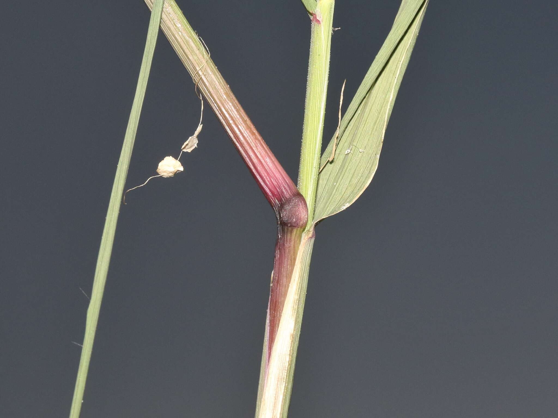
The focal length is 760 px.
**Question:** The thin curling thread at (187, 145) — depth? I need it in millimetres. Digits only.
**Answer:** 97

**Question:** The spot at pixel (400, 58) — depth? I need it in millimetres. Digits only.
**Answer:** 97

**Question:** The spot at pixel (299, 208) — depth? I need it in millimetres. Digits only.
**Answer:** 87

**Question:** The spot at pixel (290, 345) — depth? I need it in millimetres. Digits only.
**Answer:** 85

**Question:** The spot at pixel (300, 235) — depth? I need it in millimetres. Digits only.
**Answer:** 88

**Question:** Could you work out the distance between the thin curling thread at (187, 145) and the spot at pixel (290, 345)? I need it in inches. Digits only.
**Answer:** 1

